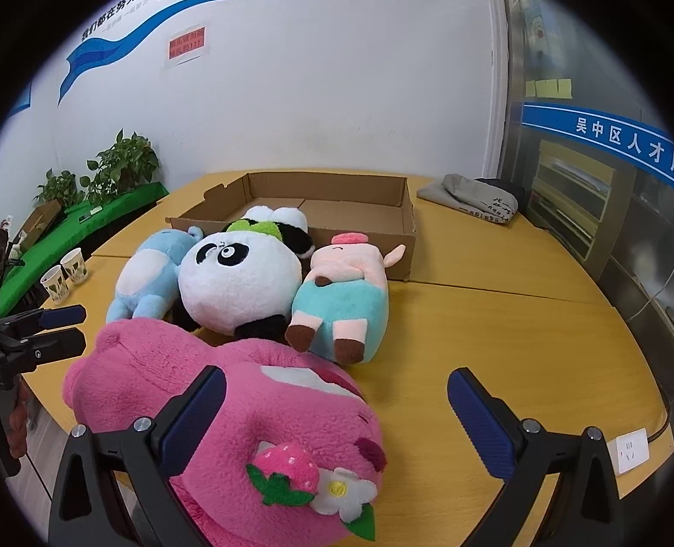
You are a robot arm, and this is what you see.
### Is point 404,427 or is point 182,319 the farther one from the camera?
point 182,319

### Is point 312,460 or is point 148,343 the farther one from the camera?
point 148,343

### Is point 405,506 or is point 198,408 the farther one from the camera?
point 405,506

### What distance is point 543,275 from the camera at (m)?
0.44m

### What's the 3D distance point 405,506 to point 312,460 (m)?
0.15m

